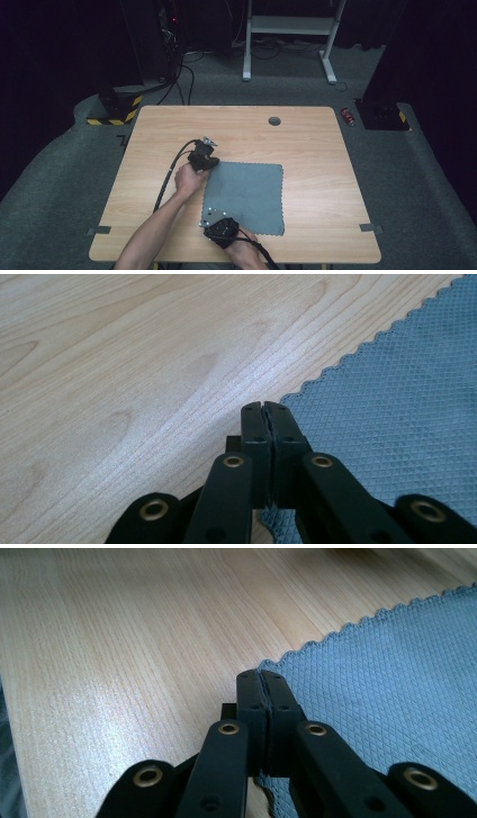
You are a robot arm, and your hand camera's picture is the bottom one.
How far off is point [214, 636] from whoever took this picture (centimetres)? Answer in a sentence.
From where the picture was taken, point [214, 636] is about 12.7 centimetres away.
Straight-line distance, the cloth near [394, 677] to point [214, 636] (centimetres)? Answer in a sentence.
The direct distance between the cloth near [394, 677] and point [214, 636] works out to 9.6 centimetres.
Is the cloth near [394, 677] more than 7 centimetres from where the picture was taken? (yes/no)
Yes
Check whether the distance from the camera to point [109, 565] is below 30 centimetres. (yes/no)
Yes
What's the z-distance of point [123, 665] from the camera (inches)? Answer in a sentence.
Seen from the camera, point [123, 665] lies at a depth of 4.5 inches.
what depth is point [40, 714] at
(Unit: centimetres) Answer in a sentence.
Seen from the camera, point [40, 714] lies at a depth of 10.1 centimetres.
